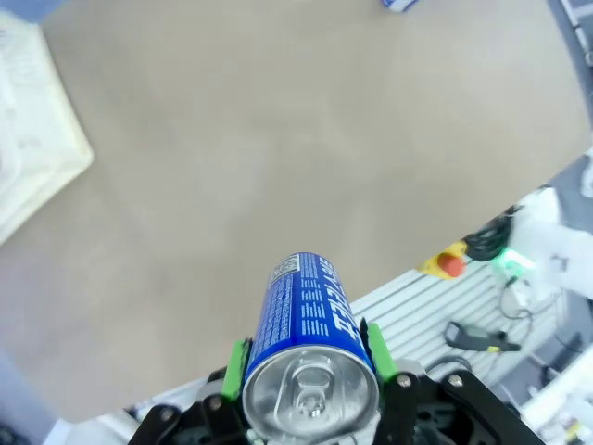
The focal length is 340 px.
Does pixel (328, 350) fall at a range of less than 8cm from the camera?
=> no
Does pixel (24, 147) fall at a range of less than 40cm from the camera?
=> yes
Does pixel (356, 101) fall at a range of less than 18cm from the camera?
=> no
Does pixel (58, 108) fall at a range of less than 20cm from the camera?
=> no
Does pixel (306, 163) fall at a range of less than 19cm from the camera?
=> no
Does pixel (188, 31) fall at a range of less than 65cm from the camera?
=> yes
